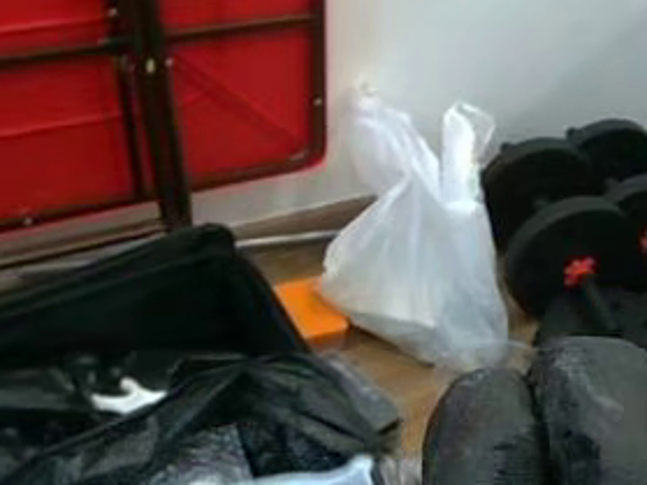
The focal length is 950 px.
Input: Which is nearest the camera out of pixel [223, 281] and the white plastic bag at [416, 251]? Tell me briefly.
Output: Closer: pixel [223, 281]
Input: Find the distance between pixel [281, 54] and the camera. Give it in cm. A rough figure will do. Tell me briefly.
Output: 121 cm.
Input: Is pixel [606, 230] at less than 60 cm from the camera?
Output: No
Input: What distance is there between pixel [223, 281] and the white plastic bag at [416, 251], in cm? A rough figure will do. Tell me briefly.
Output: Somewhere around 32 cm.
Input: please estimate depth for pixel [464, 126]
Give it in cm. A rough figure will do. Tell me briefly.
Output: Roughly 124 cm from the viewpoint.
